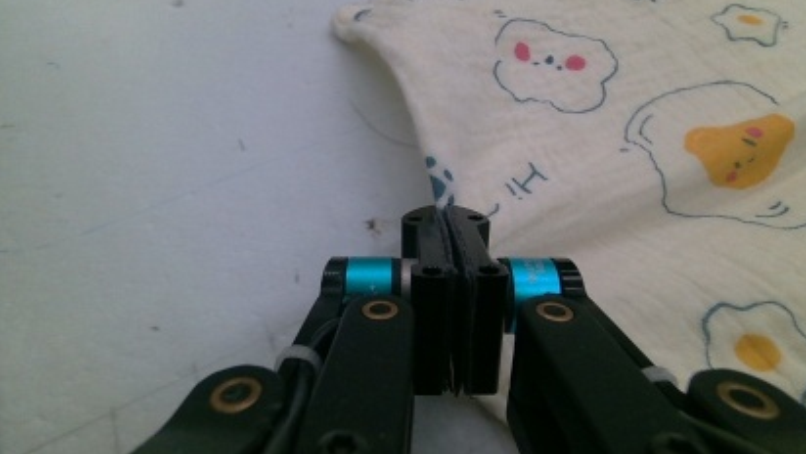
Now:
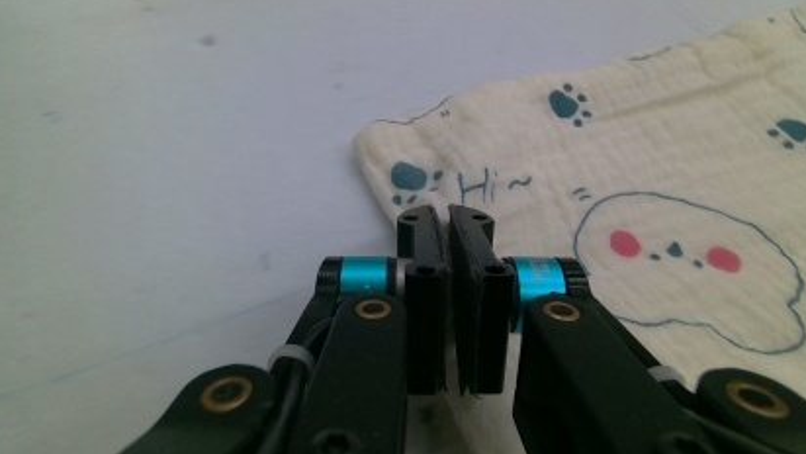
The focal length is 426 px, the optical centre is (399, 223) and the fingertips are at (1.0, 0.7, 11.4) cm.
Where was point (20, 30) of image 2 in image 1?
[15, 5]
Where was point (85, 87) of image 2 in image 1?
[78, 42]
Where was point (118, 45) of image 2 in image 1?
[101, 11]
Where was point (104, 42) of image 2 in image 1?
[89, 8]
